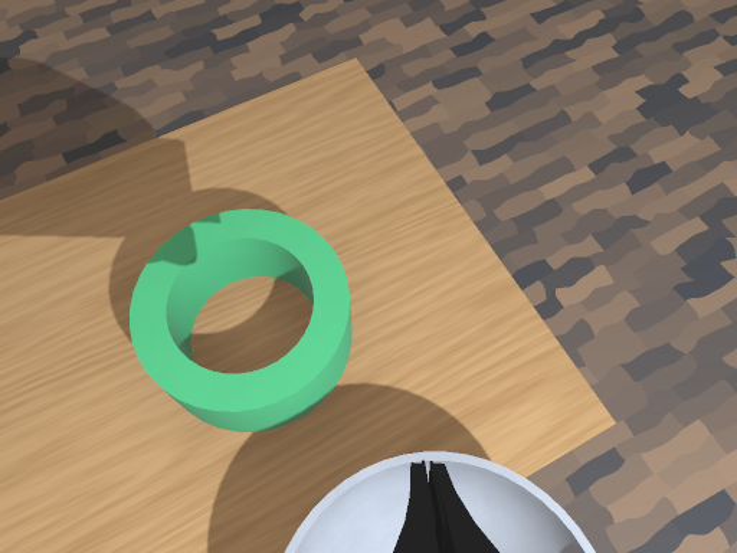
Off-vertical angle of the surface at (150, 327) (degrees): 90
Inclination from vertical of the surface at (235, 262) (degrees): 0
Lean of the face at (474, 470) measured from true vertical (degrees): 8
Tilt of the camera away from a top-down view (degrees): 26
